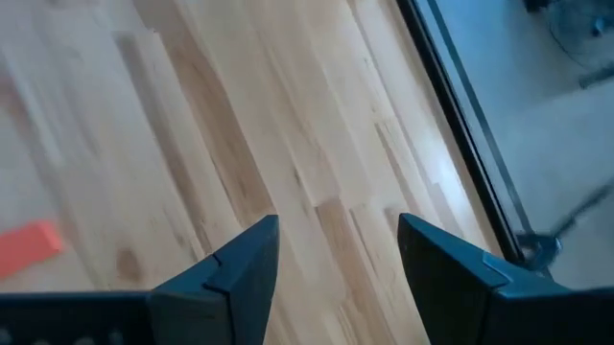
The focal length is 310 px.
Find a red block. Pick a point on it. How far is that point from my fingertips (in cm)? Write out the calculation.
Where the fingertips would meet: at (343, 225), depth ≈ 10.9 cm
Red block: at (28, 246), depth ≈ 25.0 cm
Forward = object depth - fingertip depth = 25.0 - 10.9 = 14.1 cm
Right of the fingertips ≈ -24.2 cm
Down from the fingertips ≈ 4.2 cm
Total distance = √(forward² + right² + down²) = √(14.1² + (-24.2)² + 4.2²) = 28.3 cm
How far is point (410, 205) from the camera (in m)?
0.440
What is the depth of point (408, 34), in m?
0.495
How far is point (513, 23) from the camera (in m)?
2.256
